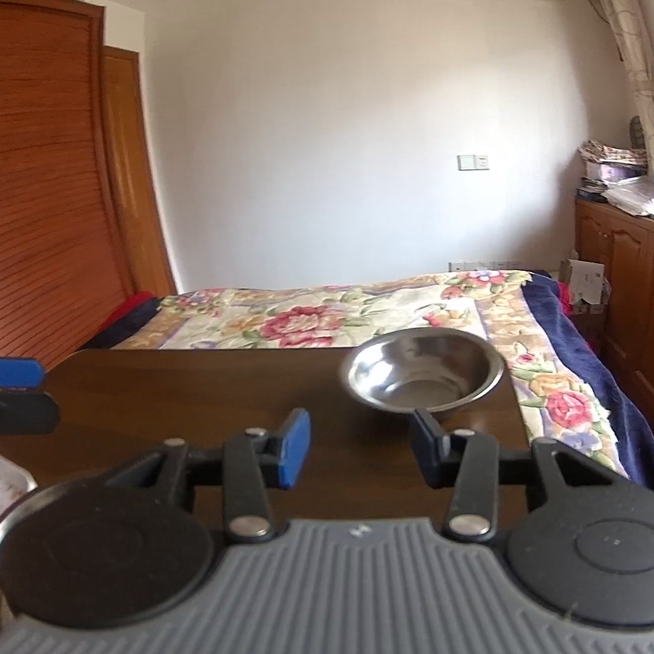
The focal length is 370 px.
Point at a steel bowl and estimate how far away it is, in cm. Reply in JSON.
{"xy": [423, 377], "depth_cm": 32.2}
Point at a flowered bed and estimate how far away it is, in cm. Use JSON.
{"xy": [310, 311], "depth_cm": 120.3}
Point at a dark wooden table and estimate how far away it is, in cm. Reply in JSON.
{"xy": [168, 397], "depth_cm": 34.4}
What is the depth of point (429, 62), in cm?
152.2
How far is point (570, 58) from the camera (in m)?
1.352
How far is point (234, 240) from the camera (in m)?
2.090
